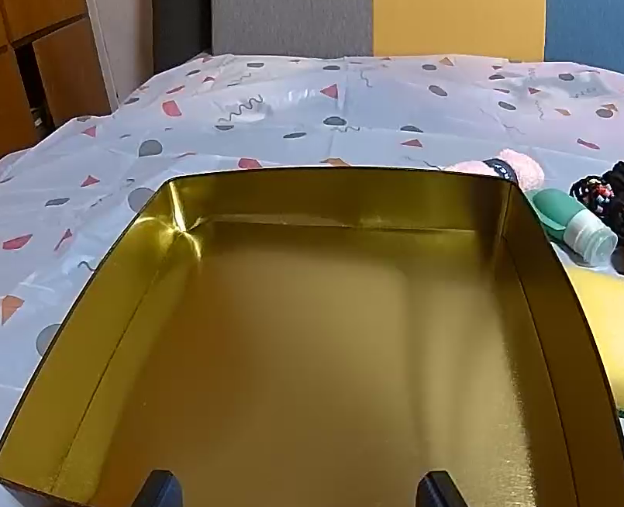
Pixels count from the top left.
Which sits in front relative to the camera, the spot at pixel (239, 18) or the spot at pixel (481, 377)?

the spot at pixel (481, 377)

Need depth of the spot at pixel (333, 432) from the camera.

23.0 centimeters

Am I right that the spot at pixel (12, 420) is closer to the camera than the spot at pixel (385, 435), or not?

yes

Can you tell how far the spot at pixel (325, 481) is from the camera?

20.8 centimeters

